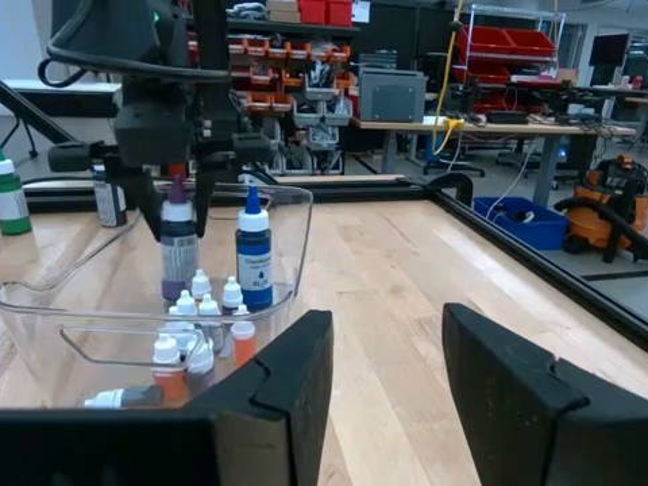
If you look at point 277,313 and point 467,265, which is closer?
point 277,313

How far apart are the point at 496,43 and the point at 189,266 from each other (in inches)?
151.97

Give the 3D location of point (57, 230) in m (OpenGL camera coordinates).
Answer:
(-0.365, 0.018, -0.613)

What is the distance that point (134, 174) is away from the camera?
0.38 m

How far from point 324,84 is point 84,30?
202.7cm

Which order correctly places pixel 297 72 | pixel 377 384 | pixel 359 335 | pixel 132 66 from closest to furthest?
1. pixel 132 66
2. pixel 377 384
3. pixel 359 335
4. pixel 297 72

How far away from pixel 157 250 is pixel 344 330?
0.29 metres

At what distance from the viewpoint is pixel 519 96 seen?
3.49 meters

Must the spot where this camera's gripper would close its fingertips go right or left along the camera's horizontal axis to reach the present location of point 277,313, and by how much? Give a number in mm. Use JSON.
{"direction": "left", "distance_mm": 44}

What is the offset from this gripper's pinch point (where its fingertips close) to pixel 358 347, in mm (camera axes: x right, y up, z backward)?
(14, -73, -272)

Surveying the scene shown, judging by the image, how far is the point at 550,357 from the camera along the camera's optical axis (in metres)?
0.07

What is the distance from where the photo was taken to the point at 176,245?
40.9 centimetres

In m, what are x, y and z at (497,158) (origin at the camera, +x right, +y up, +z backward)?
(1.817, 0.884, -4.465)

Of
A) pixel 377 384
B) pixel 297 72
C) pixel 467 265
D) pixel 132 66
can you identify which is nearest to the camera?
pixel 132 66

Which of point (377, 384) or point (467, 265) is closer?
point (377, 384)

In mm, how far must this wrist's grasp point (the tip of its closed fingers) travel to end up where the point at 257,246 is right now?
252

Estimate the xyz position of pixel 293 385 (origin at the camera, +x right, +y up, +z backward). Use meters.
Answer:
(-0.004, -0.021, -0.065)

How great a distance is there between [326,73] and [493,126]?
100.1cm

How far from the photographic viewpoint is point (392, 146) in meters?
2.56

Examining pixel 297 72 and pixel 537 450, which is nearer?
pixel 537 450

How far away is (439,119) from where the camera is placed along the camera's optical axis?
7.823 feet

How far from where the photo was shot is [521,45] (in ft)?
11.73

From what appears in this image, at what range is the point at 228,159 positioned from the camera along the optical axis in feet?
1.29

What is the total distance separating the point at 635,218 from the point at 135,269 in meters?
2.79

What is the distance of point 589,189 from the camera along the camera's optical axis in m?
2.53

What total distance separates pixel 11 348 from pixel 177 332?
22.4cm

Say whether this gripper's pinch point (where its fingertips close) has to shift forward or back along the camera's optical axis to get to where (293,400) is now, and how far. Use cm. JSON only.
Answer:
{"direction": "back", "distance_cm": 4.8}
